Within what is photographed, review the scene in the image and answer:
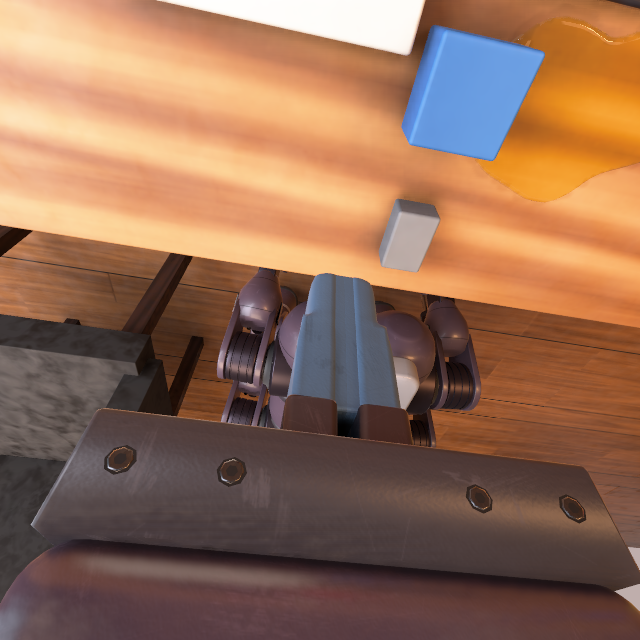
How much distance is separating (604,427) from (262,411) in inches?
69.29

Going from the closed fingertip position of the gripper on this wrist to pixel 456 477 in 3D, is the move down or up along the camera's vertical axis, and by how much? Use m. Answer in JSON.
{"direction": "down", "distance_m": 0.030}

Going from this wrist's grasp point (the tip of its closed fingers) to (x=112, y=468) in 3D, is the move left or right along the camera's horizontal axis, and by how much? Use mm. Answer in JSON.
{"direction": "left", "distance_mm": 37}

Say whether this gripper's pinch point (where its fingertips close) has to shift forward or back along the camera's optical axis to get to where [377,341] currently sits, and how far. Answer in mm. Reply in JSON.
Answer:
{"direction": "back", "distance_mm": 34}

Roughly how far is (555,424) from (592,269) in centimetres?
180.8

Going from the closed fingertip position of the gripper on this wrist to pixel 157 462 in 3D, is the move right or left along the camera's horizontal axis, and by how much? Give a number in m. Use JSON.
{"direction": "left", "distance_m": 0.031}

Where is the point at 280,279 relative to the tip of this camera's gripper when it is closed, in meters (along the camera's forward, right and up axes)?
(1.054, -0.135, 0.133)

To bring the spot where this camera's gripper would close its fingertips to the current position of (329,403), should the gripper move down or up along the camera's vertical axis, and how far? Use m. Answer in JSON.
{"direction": "down", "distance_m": 0.020}

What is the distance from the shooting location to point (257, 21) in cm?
15.8

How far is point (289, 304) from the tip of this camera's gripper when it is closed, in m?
0.977

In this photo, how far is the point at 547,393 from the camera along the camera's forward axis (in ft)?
5.080

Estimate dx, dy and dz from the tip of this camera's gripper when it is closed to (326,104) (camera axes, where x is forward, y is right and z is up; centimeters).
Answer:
(5.9, -0.1, 11.3)

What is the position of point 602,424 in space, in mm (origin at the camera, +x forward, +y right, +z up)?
(1694, 1337, -494)

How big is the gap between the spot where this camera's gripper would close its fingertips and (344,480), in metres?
0.076

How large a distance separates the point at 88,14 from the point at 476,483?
0.800ft

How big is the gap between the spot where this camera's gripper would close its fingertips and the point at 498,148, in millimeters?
123

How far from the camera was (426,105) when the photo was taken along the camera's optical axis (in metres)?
0.163

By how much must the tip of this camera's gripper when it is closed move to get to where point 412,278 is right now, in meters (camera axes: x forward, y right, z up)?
(0.133, 0.063, 0.029)

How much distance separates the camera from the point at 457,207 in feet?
0.741

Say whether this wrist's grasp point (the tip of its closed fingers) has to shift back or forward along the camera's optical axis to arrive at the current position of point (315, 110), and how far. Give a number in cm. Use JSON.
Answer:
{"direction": "forward", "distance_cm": 6.1}
